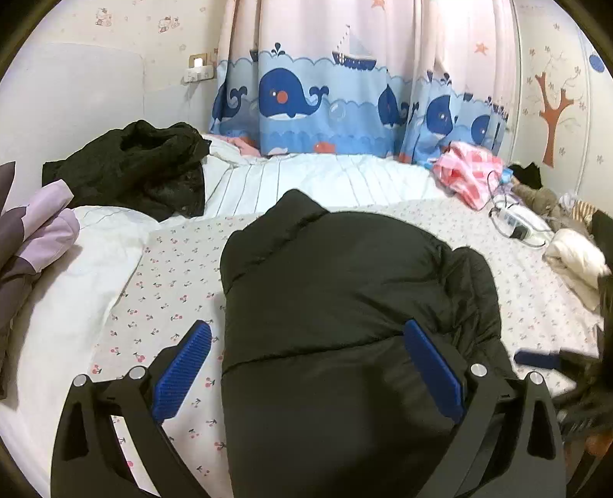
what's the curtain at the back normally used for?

covering a window

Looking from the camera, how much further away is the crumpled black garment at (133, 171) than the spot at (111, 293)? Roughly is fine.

156mm

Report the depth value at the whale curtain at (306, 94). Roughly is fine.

835mm

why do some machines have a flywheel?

a flywheel stores spinning energy so the machine runs more smoothly.

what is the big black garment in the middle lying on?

it's lying on a white sheet with a small flower print.

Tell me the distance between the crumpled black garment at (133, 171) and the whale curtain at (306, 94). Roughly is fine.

735mm

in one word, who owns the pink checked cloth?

unknown

